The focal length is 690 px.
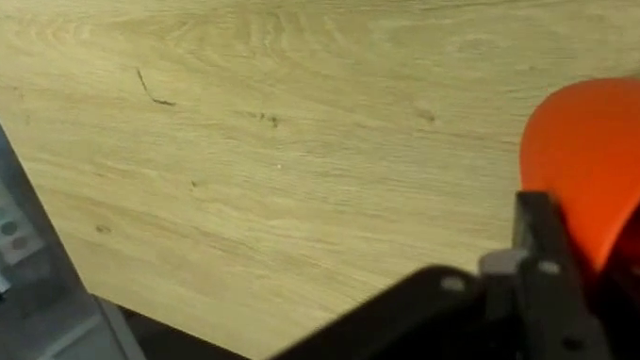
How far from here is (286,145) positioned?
1.512ft

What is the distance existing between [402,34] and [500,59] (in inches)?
2.19

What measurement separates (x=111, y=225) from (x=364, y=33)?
16.79 inches

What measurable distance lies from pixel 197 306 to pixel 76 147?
183 millimetres

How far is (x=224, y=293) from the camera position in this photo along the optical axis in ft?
2.07

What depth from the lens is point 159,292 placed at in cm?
72.4

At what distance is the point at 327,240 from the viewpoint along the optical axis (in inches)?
19.22

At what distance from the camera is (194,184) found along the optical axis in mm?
564

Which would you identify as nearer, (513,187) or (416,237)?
(513,187)

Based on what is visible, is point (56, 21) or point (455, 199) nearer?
point (455, 199)

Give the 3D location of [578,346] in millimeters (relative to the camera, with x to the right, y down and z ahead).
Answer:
(36, 23, 93)

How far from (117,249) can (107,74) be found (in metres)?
0.23

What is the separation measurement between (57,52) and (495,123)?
39.6 centimetres

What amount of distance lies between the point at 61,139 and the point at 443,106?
43.6cm

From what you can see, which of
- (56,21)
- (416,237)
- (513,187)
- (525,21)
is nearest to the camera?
(525,21)

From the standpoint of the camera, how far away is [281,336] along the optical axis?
608mm

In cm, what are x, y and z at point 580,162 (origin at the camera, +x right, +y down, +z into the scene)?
(6.1, -0.4, 15.5)

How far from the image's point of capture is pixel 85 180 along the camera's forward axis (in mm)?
693

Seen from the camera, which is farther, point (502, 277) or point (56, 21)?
point (56, 21)

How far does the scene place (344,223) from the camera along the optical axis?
465 mm

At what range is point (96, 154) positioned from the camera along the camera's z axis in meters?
0.64

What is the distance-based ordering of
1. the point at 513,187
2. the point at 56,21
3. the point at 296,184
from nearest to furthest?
the point at 513,187
the point at 296,184
the point at 56,21

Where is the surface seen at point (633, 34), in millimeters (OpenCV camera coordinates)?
(129, -60, 269)
